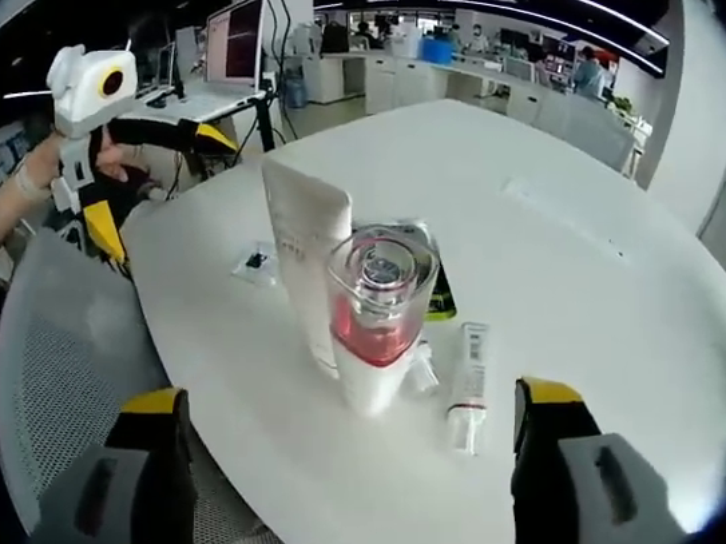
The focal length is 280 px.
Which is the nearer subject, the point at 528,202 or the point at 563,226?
the point at 563,226

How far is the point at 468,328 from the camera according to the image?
0.772 feet

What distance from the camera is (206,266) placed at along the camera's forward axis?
326 mm

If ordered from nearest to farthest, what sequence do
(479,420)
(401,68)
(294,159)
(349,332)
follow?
(349,332) → (479,420) → (294,159) → (401,68)

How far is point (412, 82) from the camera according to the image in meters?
2.171

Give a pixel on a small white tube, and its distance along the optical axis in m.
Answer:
(465, 398), 0.192 m

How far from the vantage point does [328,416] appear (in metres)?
0.211

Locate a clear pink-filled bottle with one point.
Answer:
[379, 318]

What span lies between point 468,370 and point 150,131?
35.6cm

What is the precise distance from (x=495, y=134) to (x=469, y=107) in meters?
0.295

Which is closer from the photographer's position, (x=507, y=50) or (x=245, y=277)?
(x=245, y=277)

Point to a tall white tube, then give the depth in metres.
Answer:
(301, 265), 0.141 metres

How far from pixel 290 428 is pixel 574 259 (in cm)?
42.0

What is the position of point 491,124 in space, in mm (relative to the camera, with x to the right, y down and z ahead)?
(404, -452, 724)

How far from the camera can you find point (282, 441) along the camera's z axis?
0.635ft

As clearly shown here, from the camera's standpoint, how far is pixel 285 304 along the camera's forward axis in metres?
0.289

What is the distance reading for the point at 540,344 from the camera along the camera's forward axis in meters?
0.249

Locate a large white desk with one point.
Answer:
(595, 265)

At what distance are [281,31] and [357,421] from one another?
170.61 inches

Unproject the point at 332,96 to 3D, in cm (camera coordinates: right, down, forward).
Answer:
(-38.4, -229.3, 316.5)

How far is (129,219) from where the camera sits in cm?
41.5
